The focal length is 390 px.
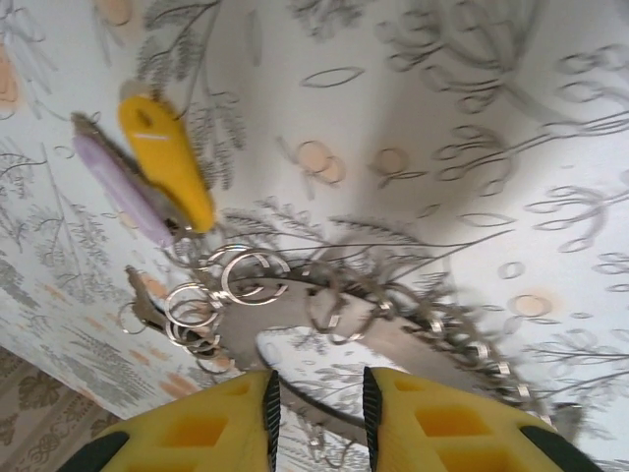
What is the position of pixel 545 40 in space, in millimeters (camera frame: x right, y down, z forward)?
(37, -32, 62)

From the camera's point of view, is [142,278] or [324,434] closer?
[142,278]

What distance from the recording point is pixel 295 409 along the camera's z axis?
0.226m

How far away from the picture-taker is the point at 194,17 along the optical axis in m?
0.084

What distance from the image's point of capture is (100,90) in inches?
4.42

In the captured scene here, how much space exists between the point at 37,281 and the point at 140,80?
0.240 m

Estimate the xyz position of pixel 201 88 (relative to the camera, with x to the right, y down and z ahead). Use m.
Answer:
(-0.029, -0.037, 0.097)

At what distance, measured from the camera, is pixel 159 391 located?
0.357m

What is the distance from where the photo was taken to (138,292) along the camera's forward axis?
8.00 inches

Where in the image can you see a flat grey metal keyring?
(393, 339)

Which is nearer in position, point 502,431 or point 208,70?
point 502,431

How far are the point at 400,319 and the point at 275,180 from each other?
6.2 centimetres

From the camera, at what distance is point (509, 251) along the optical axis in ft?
0.303

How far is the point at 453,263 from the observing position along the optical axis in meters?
0.102

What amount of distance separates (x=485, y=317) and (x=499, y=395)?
0.041m

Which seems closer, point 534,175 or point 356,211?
point 534,175

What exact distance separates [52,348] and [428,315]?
0.467 meters

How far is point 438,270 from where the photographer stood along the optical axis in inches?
4.18
